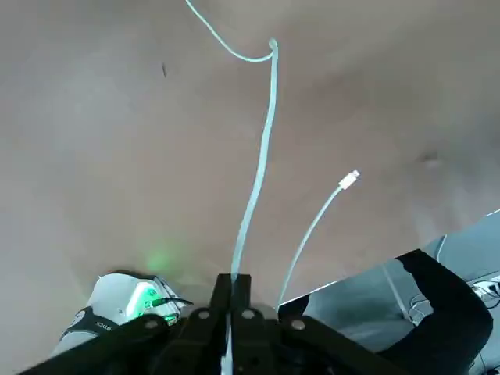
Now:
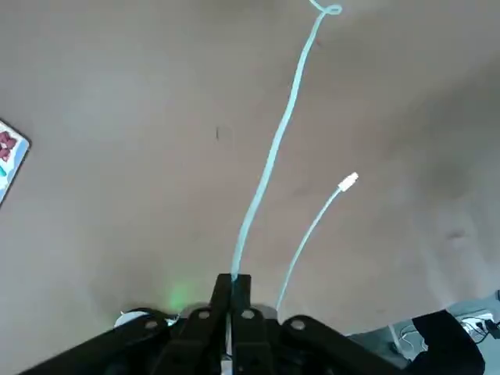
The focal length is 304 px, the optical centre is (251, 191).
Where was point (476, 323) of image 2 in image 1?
[489, 287]
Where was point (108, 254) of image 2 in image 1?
[78, 215]
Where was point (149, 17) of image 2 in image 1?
out of view
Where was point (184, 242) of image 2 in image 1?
[151, 194]
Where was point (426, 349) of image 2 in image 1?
[431, 312]
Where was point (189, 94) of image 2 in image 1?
[131, 29]
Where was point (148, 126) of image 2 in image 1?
[97, 71]
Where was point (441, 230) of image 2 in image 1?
[413, 155]
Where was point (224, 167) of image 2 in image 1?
[178, 107]
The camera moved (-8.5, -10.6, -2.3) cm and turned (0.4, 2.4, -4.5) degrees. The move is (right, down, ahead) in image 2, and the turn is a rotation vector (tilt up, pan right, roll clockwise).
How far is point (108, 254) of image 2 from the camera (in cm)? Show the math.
Match in image 1: (78, 215)
Lens distortion: small
Corrected for the turn = (78, 215) rotated by (-0.4, -2.4, 4.5) degrees = (59, 203)
Disparity in y = 203 - 254 = -51 px
Pixels from centre = 203 - 191 = 12 px
Depth = (focal length · move down - pixels from centre · move ahead) / disparity = (304 · (-10.6) - 12 · (-2.3)) / (-51) = (-3222.4 - (-27.6)) / (-51) = -3194.8 / (-51) = 62.6 cm
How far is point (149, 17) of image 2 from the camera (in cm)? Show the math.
Match in image 1: out of view, so can't triangulate
Estimated depth ≈ 44.0 cm
